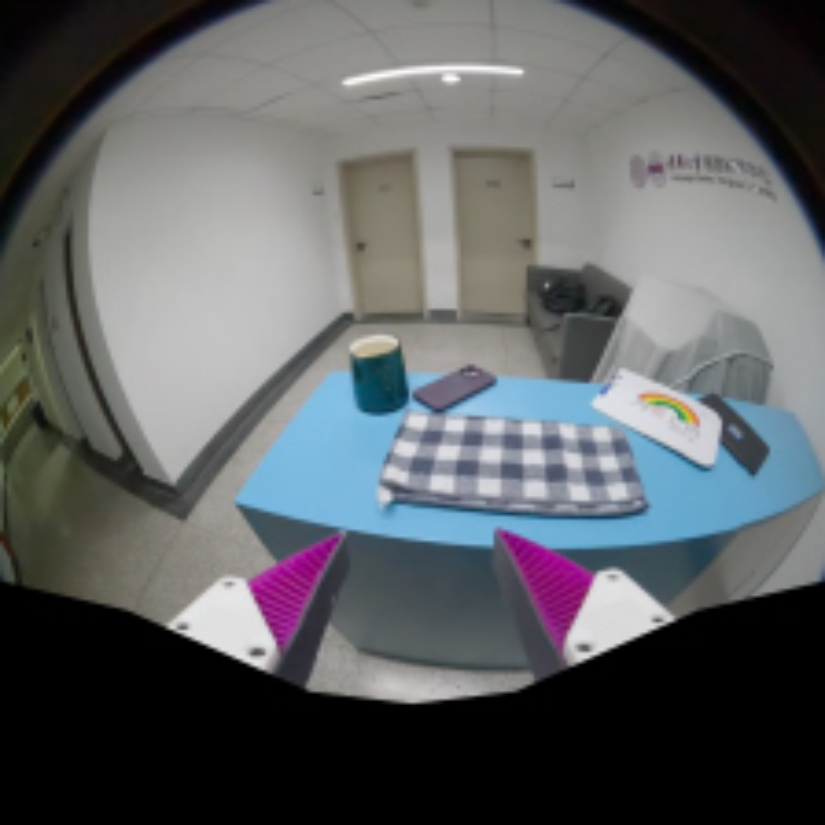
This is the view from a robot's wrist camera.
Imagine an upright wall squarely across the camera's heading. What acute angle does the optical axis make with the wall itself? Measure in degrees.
56
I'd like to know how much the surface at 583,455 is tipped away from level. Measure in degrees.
2
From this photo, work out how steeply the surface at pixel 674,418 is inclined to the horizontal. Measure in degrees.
3
